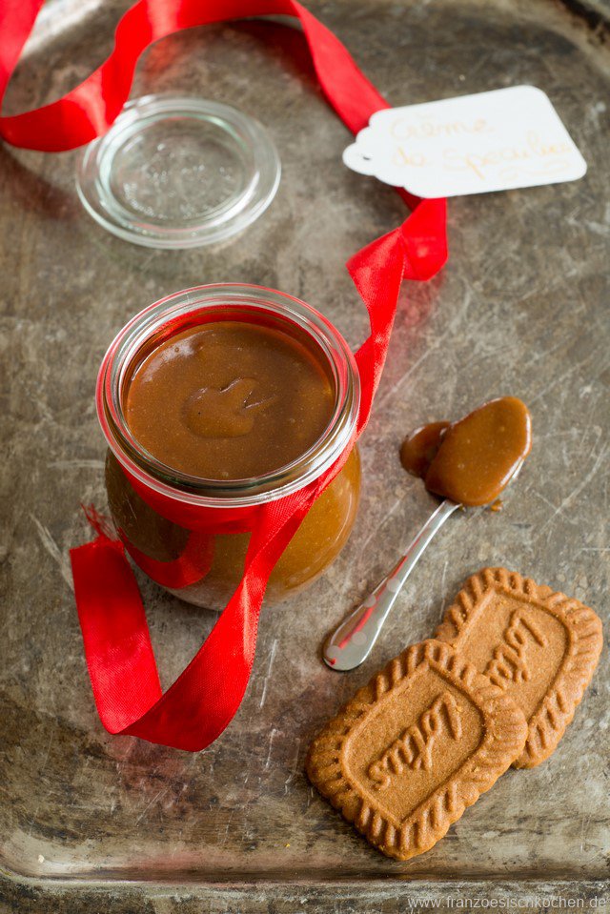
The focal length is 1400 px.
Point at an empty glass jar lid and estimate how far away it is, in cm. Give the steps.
Position in the image: (179, 172)
Endpoints: (76, 183), (278, 162)
Size in the image = √((278 − 76)² + (183 − 162)²) = 203 px
True size ≈ 7.0 cm
Distance from the camera = focal length × true size ÷ size in the image = 1400 × 7.0 ÷ 203 = 48.3 cm
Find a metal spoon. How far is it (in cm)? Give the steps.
Position in the image: (381, 599)
Endpoints: (330, 666), (520, 462)
Size in the image = √((520 − 330)² + (666 − 462)²) = 279 px
True size ≈ 8.0 cm
Distance from the camera = focal length × true size ÷ size in the image = 1400 × 8.0 ÷ 279 = 40.1 cm
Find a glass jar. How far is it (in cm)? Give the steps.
Position in the image: (228, 500)
Endpoints: (219, 606), (233, 286)
Size in the image = √((233 − 219)² + (606 − 286)²) = 320 px
True size ≈ 8.2 cm
Distance from the camera = focal length × true size ÷ size in the image = 1400 × 8.2 ÷ 320 = 35.9 cm
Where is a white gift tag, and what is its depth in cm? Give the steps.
Position in the image: (469, 145)
Endpoints: (343, 152), (572, 141)
Size in the image = √((572 − 343)² + (152 − 141)²) = 229 px
True size ≈ 8.0 cm
Distance from the camera = focal length × true size ÷ size in the image = 1400 × 8.0 ÷ 229 = 48.9 cm
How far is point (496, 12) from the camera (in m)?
0.525
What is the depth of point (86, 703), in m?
0.387
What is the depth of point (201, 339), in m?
0.361
